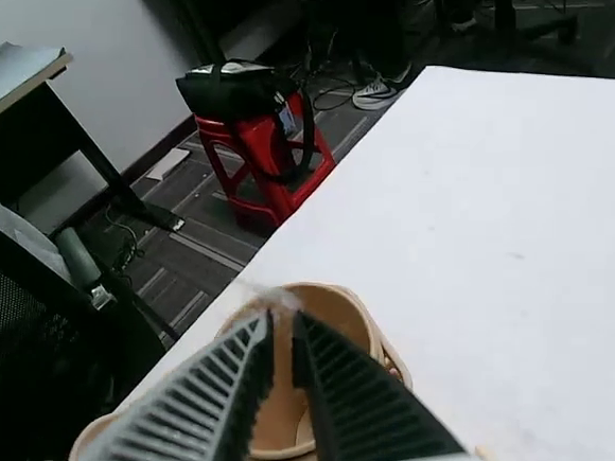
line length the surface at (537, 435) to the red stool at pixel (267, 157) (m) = 1.24
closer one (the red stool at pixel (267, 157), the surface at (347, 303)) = surface at (347, 303)
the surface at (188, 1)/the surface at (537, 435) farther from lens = surface at (188, 1)
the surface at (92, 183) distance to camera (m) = 2.06
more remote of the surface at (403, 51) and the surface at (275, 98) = surface at (403, 51)
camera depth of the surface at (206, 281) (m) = 1.59
